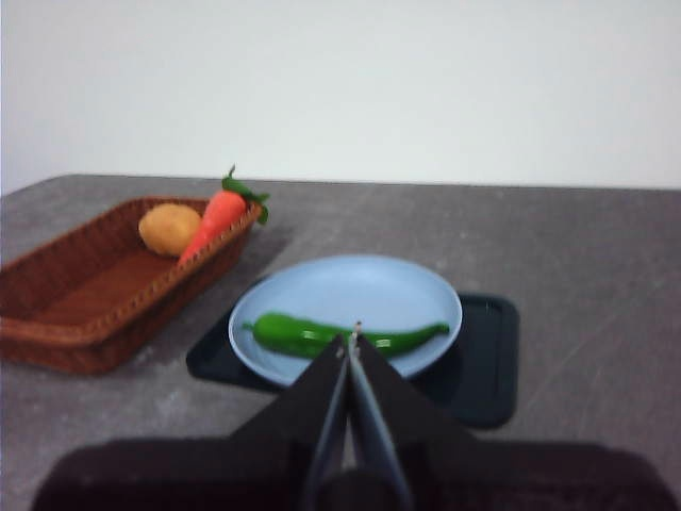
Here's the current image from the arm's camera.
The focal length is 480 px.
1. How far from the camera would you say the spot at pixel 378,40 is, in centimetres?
70.1 centimetres
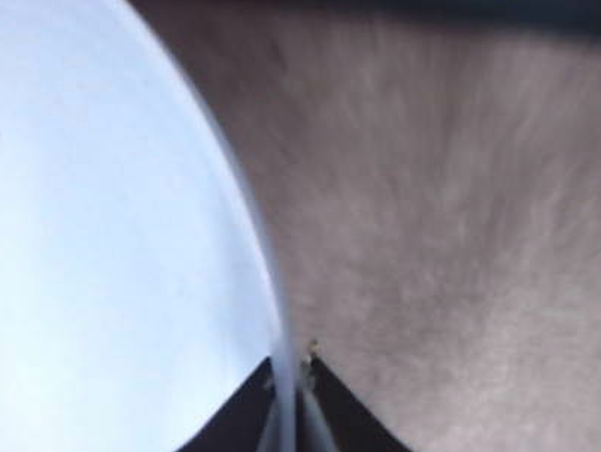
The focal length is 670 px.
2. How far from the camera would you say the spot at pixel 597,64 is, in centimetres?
19.3 centimetres
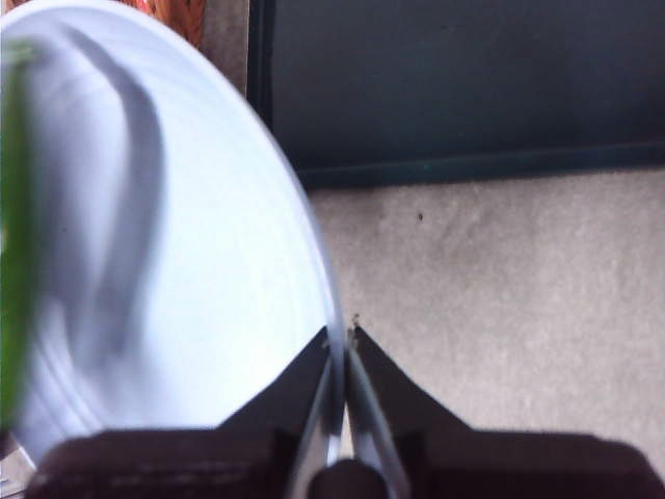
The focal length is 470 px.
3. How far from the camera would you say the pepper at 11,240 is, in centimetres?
18.7 centimetres
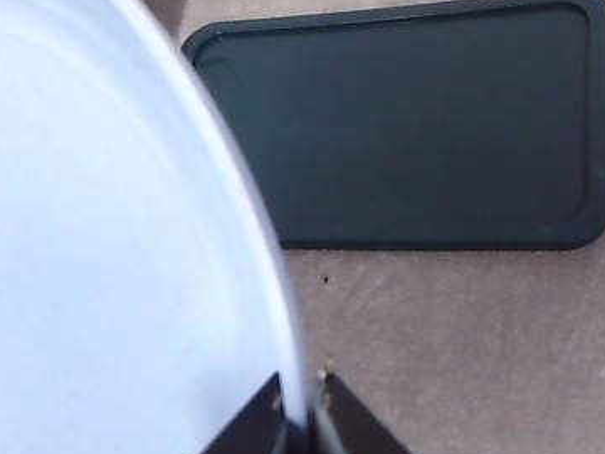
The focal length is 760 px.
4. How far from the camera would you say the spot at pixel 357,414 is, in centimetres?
11.1 centimetres
